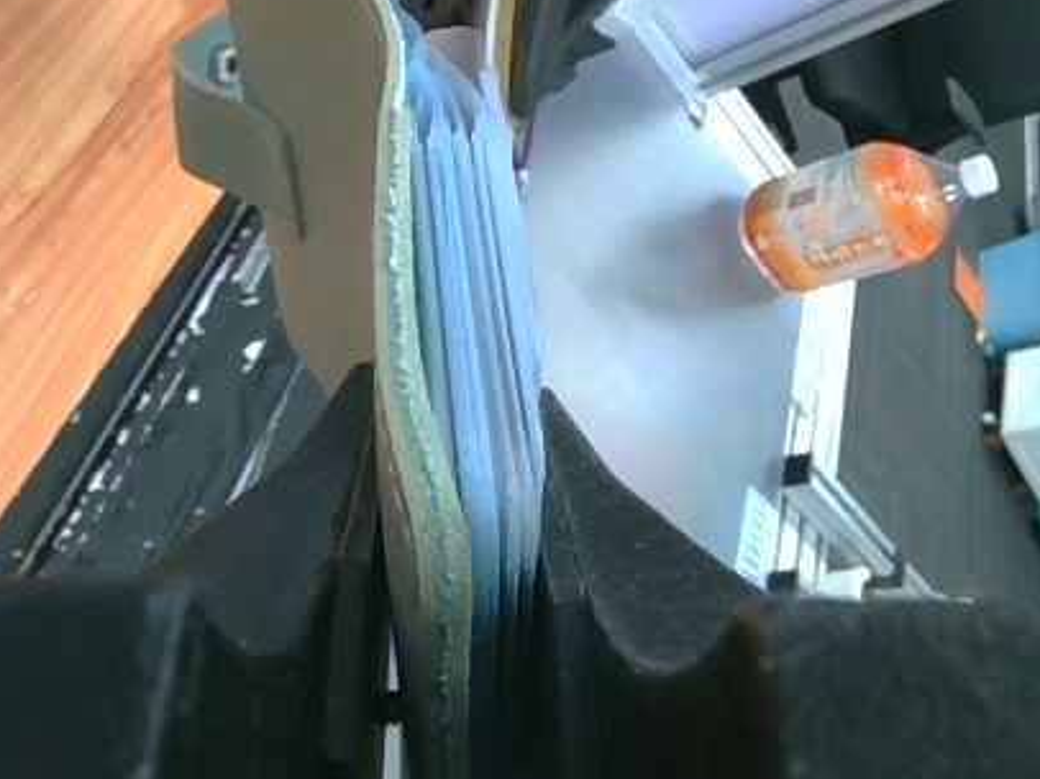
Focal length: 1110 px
I'm about to grab the orange bottle. How wide is it, in centimetres?
Answer: 10.1
Estimate the distance from the camera to the orange bottle. Measure in centimetres.
Answer: 91.4
Give the true size of the orange bottle along its longest axis. Measure in centimetres.
Answer: 20.6
